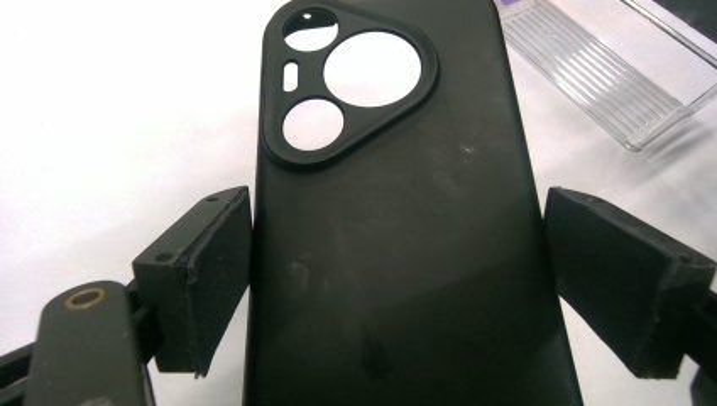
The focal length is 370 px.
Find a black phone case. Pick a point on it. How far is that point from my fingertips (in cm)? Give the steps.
Where the fingertips would meet: at (391, 209), depth ≈ 11.2 cm
Black phone case: at (405, 310), depth ≈ 8.3 cm
Ahead = object depth − fingertip depth = 8.3 − 11.2 = -2.9 cm
Right of the fingertips ≈ 0.1 cm
Down from the fingertips ≈ 2.2 cm
Distance = √(ahead² + right² + down²) = √((-2.9)² + 0.1² + 2.2²) = 3.6 cm
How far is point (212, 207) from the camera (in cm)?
8.3
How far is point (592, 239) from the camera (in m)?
0.077
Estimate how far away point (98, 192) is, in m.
0.186
